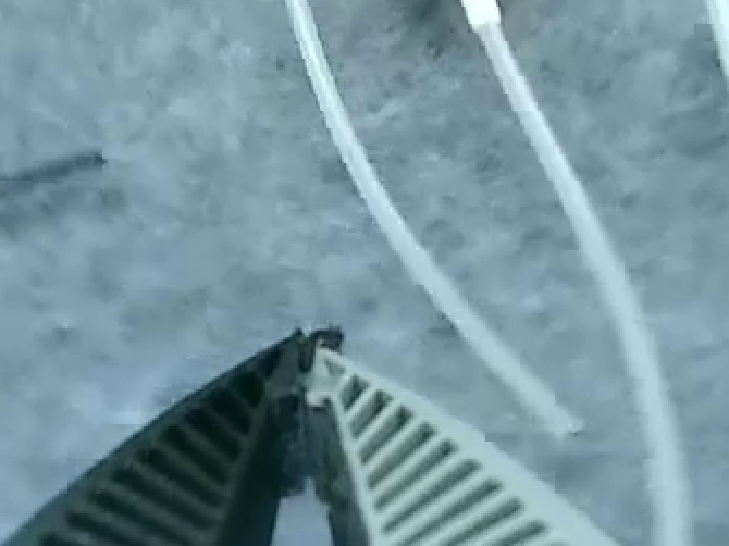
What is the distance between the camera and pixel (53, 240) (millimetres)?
164 millimetres
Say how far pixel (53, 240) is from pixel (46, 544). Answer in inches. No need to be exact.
3 inches
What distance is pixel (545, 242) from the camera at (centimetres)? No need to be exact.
14 centimetres
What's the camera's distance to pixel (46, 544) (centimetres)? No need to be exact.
9 centimetres
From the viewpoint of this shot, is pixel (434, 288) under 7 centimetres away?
nope
